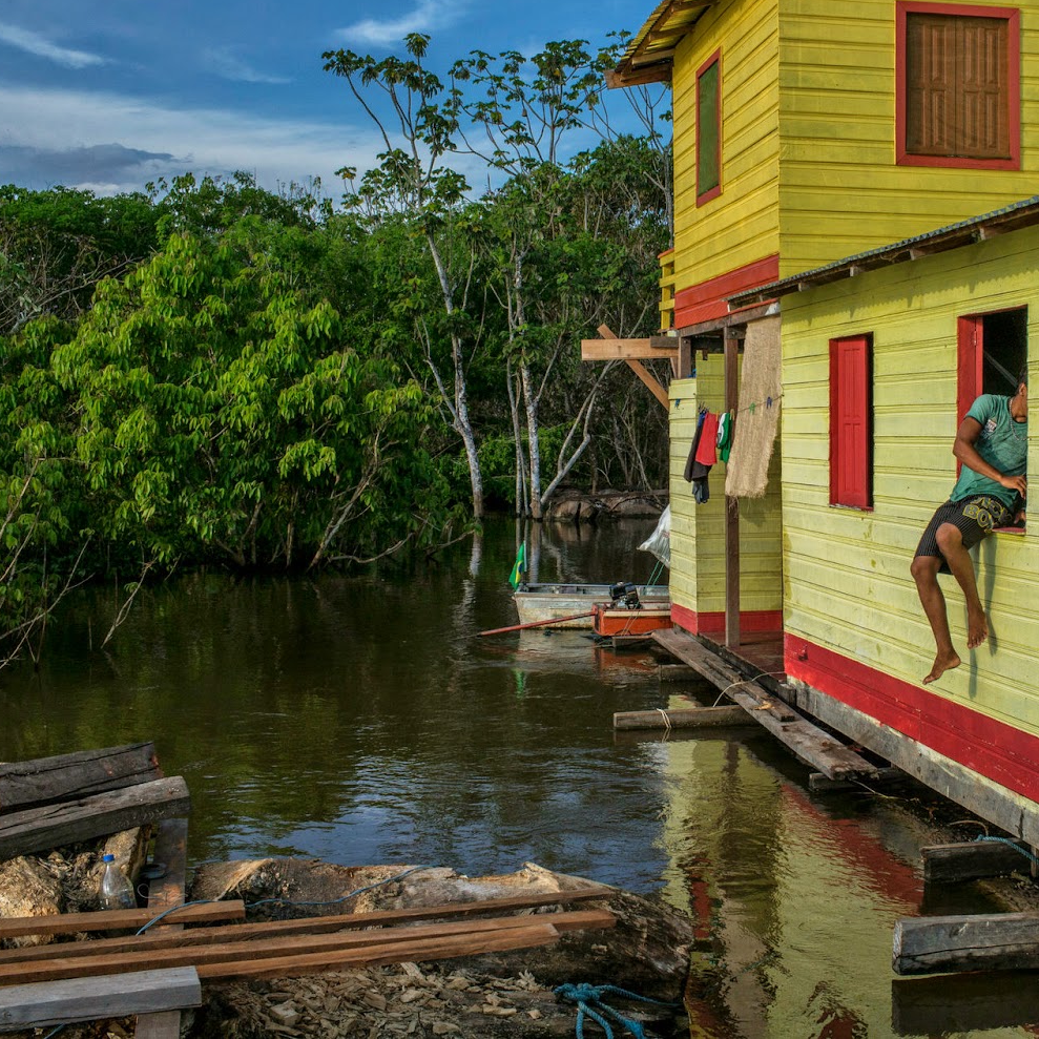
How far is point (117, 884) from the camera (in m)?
6.688
